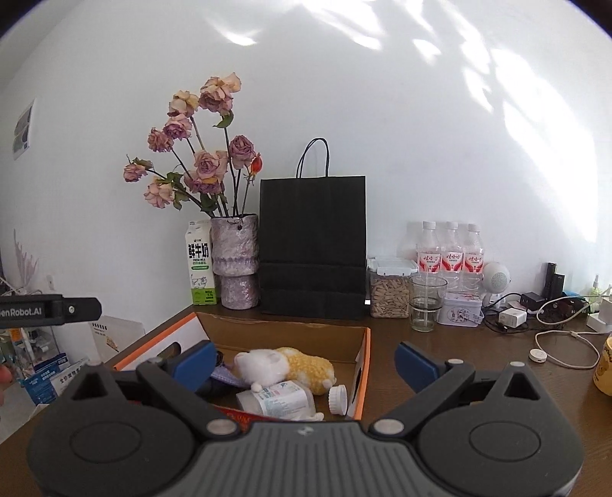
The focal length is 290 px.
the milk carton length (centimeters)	23.1
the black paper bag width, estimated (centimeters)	24.8
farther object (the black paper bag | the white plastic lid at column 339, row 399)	black paper bag
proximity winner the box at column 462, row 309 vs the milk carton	box
